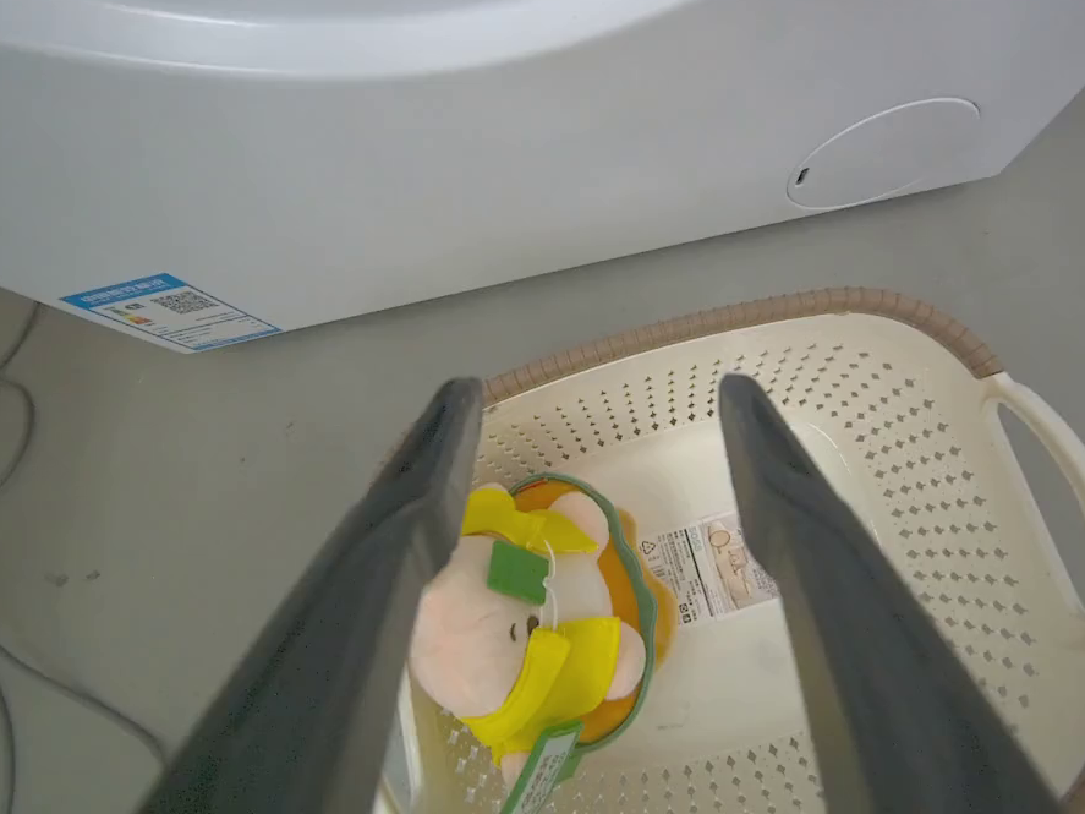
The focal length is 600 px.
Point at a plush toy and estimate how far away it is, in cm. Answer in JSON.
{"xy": [529, 662], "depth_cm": 25.5}
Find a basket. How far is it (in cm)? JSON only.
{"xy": [888, 387], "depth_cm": 31.8}
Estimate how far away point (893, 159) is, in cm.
36.5
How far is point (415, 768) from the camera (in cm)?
25.4
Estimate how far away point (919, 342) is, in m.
0.28
